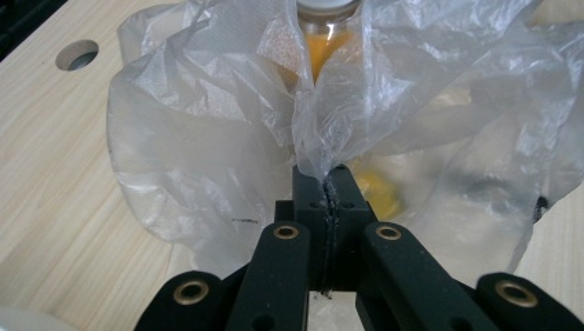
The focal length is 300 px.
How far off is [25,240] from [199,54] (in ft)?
0.729

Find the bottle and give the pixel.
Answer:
[324, 28]

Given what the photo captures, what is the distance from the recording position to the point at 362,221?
0.078 m

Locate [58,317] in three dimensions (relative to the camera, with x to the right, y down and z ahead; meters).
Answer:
(-0.168, 0.109, 0.213)

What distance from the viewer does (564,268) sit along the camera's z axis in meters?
0.203

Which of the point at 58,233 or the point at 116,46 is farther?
the point at 116,46

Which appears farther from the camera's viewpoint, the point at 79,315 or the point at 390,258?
the point at 79,315

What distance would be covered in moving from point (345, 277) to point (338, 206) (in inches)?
0.78

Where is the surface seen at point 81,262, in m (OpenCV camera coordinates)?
(-0.164, 0.075, 0.231)

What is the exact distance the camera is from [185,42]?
165mm

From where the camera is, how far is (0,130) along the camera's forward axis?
0.981 feet

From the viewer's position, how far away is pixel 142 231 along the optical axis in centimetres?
23.9

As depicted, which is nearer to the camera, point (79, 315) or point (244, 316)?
point (244, 316)

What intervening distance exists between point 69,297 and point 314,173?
22.8 cm

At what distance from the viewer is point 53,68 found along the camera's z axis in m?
0.335

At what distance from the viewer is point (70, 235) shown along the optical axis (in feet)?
0.794

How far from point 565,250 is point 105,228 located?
0.345 m

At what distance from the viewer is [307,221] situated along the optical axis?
0.080 metres
